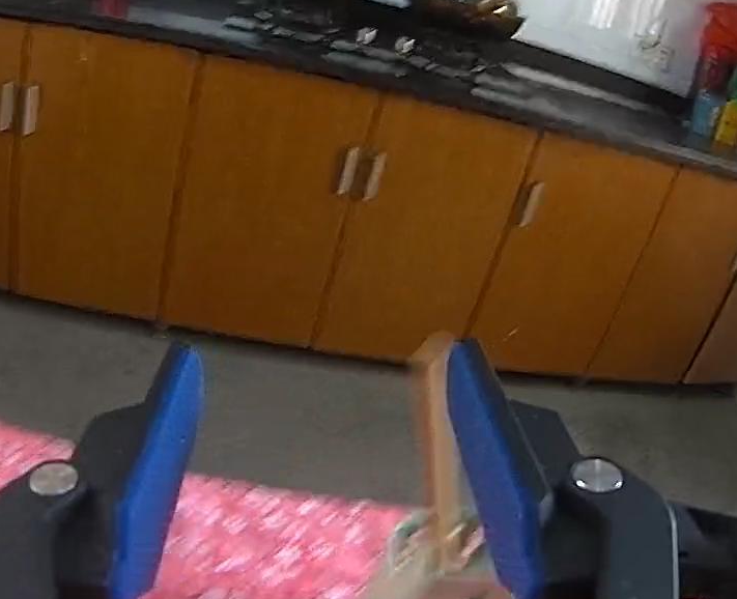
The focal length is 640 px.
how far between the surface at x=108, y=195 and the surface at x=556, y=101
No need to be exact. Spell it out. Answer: one hundred eleven centimetres
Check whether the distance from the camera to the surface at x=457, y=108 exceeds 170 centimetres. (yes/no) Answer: no
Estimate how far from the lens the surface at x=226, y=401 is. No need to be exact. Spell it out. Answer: one hundred forty-one centimetres
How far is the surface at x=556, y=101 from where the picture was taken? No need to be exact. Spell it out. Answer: one hundred fifty-one centimetres
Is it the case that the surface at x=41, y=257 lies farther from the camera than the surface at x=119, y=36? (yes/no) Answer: yes
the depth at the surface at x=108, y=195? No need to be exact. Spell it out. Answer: one hundred thirty centimetres
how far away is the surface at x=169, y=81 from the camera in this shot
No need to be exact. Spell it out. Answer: one hundred eighteen centimetres
